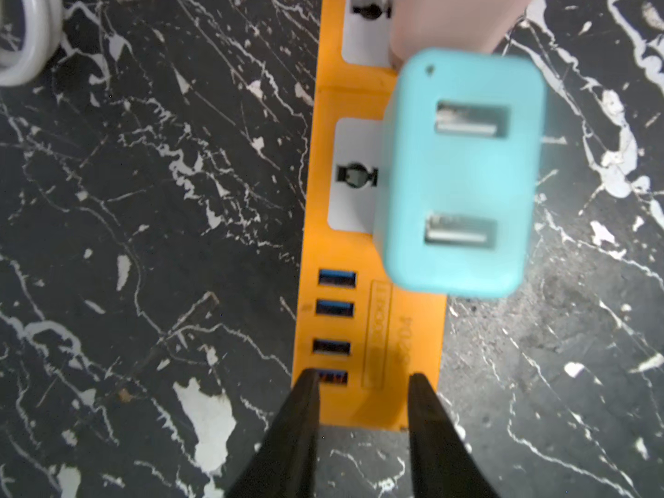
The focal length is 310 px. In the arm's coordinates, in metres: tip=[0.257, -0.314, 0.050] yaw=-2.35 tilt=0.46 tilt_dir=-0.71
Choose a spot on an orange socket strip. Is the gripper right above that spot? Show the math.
Orange socket strip: at (368, 327)
Going straight down, the gripper lands at: (367, 391)
Gap right in the image ≈ 0.001 m
Gap up in the image ≈ 0.019 m
Image right, in the arm's axes = (cos(yaw), sin(yaw)) = (cos(-2.35), sin(-2.35)) = (-0.703, -0.711)
Image up, in the arm's axes = (-sin(yaw), cos(yaw)) = (0.711, -0.703)
Move = gap right × image right + gap up × image up = 0.001 × (-0.703, -0.711) + 0.019 × (0.711, -0.703) = (0.013, -0.014) m
New position = tip + move = (0.257, -0.314) + (0.013, -0.014) = (0.270, -0.328) m
Length of the move = √(0.013² + (-0.014)²) = 0.019 m
Lined up (within 0.02 m)? 0.019 < 0.02, so yes
